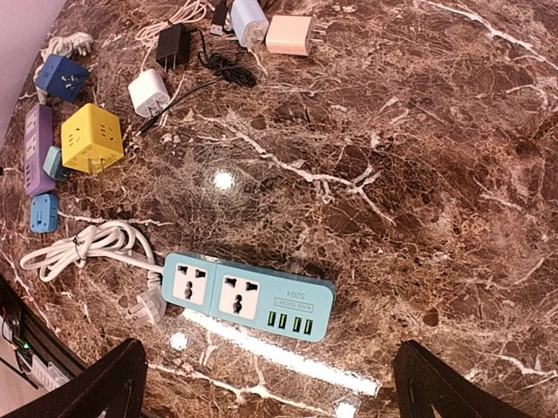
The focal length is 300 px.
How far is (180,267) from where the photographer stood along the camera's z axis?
10.54 inches

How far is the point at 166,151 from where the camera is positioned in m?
0.32

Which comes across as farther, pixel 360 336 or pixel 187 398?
pixel 187 398

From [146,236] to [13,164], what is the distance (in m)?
0.41

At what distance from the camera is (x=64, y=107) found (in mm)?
394

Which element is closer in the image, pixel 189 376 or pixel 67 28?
pixel 189 376

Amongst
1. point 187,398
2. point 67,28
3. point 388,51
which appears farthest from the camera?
point 67,28

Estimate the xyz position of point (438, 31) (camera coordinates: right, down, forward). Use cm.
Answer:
(18.2, -19.3, 24.8)

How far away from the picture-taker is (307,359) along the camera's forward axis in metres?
0.26

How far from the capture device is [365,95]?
26.5 centimetres

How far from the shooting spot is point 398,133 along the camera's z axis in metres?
0.25

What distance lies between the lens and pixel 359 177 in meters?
0.26

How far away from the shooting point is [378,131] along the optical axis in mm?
259

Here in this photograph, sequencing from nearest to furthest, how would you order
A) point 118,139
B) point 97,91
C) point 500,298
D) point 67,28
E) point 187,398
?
point 500,298 < point 187,398 < point 118,139 < point 97,91 < point 67,28

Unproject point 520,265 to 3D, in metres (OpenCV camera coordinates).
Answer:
(0.232, 0.051, 0.208)

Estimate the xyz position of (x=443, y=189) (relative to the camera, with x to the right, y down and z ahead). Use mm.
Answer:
(155, -18, 237)

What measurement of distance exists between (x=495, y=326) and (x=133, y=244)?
1.259ft

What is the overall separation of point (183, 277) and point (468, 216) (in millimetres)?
266

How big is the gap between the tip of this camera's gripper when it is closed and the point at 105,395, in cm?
5.6

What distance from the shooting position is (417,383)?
7.7 centimetres

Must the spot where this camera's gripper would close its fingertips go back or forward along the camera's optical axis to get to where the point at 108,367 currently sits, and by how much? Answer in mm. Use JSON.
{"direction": "back", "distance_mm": 24}

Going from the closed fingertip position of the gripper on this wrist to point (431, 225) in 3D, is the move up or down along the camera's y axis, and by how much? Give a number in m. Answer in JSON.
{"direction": "up", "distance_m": 0.038}

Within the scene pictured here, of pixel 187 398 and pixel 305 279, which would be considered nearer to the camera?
pixel 305 279

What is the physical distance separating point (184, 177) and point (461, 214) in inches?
10.91

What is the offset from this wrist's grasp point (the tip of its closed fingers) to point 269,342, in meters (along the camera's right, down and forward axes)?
(-0.001, 0.074, 0.172)

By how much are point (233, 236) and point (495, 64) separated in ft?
1.09

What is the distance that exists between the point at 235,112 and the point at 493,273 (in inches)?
11.81
